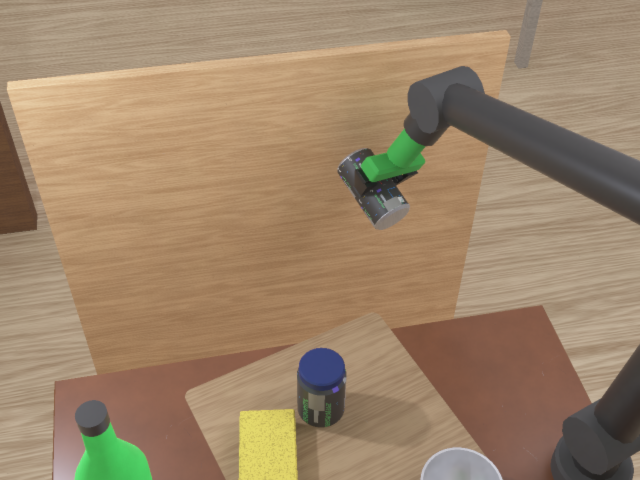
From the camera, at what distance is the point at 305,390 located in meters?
1.059

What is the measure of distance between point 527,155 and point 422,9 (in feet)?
7.632

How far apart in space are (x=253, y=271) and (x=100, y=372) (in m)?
0.400

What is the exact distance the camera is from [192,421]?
3.675ft

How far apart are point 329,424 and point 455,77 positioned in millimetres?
507

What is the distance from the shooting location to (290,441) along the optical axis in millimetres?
1062

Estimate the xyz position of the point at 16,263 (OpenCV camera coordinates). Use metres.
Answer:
(-0.815, 0.063, 2.210)

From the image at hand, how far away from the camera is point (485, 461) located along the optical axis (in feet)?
3.400

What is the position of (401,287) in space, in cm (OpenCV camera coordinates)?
(16.5, 9.6, 166.4)

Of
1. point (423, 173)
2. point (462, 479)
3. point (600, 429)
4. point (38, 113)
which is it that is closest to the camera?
point (600, 429)

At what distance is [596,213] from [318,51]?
139.7 centimetres

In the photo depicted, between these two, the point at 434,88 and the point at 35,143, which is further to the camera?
the point at 35,143

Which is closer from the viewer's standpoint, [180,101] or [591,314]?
[180,101]

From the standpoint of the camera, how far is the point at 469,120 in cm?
106.5

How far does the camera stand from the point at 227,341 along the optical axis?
1.675 m

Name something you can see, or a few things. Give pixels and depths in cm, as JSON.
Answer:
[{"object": "can", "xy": [379, 197], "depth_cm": 128.2}]

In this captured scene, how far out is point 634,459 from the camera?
1823mm

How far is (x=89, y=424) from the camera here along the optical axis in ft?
2.532
